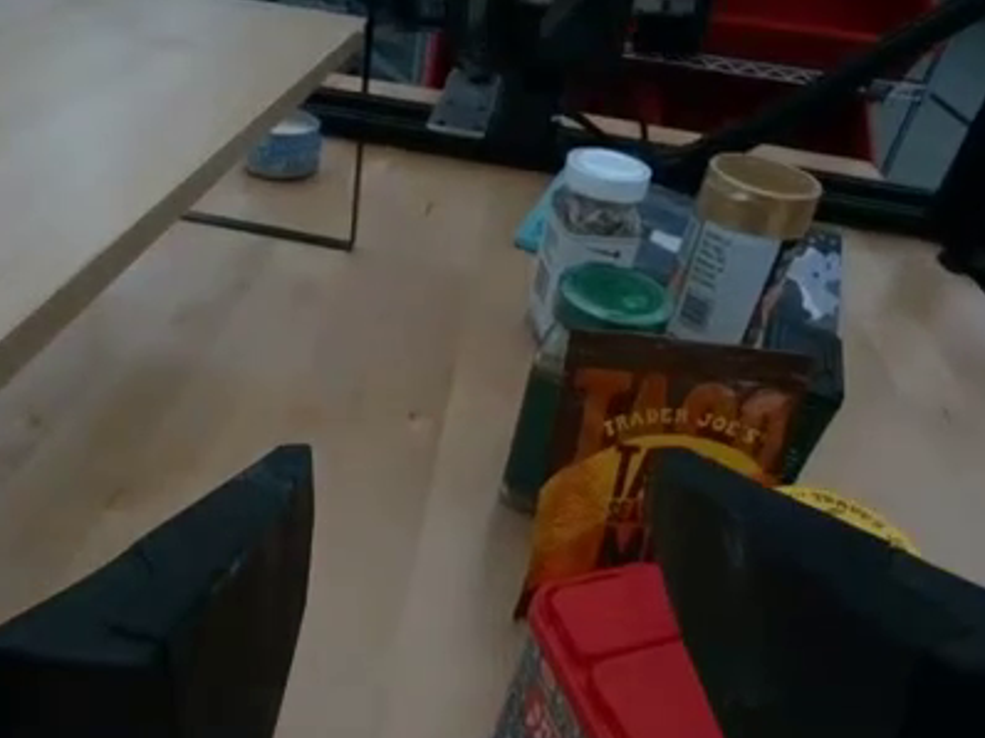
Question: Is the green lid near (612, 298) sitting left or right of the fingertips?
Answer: right

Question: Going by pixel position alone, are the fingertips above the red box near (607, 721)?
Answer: yes

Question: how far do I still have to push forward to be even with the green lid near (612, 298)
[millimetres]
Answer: 193 mm

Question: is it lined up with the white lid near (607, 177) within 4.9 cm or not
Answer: no

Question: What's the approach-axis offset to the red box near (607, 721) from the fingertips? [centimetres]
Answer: 5.2 cm

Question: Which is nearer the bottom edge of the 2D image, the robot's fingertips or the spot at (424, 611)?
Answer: the spot at (424, 611)

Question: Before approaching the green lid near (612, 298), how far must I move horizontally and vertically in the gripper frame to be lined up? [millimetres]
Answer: right: 64 mm and down: 30 mm

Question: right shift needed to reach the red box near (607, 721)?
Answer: yes

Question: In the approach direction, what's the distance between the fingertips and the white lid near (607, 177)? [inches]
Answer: 12.4 in

